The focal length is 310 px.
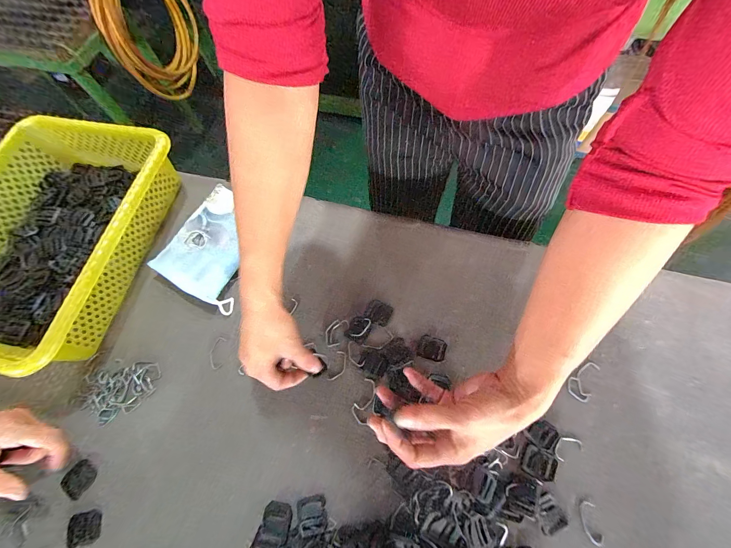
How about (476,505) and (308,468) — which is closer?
(476,505)

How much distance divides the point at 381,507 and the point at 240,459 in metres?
0.172

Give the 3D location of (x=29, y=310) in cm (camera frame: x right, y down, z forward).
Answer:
(-45.9, 5.0, 42.9)

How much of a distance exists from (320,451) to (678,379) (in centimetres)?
44.6

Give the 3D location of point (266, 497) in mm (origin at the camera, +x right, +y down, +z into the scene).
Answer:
(-112, 253, 352)

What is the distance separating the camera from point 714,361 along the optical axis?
39.0cm

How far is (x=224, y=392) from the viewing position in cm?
40.1

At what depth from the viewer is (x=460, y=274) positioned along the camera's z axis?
1.462ft

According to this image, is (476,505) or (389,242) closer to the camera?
(476,505)

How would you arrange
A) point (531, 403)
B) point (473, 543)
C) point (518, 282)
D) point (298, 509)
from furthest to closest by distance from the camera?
point (518, 282) → point (298, 509) → point (473, 543) → point (531, 403)

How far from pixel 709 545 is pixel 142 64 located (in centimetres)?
163.5

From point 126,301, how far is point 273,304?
11.41 inches

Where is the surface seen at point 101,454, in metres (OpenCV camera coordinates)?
(-0.321, 0.220, 0.380)

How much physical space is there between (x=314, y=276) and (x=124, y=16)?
45.15 inches

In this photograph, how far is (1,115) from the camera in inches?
52.20

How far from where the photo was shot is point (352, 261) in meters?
0.460

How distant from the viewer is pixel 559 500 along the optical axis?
0.336m

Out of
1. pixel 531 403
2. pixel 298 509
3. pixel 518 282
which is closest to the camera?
pixel 531 403

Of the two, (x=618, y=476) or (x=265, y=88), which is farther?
(x=618, y=476)

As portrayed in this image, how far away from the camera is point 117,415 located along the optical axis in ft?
1.294

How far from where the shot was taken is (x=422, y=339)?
16.23 inches

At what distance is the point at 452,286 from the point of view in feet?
1.442

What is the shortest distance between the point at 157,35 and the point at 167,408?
133.1 cm
